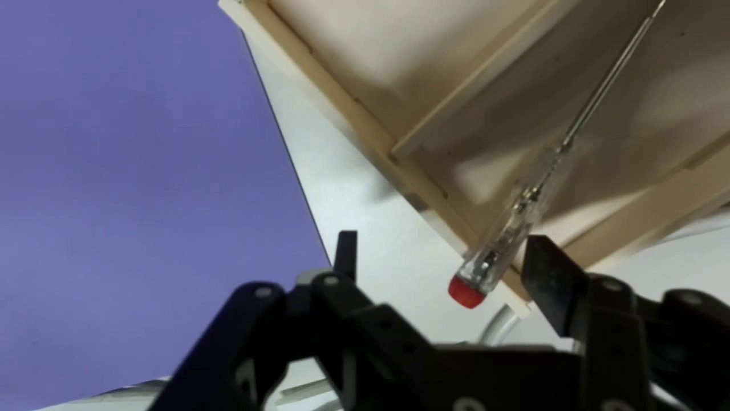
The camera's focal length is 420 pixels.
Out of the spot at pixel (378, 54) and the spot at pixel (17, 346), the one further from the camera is the spot at pixel (17, 346).
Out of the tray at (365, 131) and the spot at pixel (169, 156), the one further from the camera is the spot at pixel (169, 156).
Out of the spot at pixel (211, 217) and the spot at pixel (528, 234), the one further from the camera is the spot at pixel (211, 217).
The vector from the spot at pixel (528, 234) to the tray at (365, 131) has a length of 79 mm.
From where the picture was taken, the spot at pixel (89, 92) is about 209 mm away.
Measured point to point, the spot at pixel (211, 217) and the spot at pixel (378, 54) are 123 mm apart.
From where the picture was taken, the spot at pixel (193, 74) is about 198 mm away.
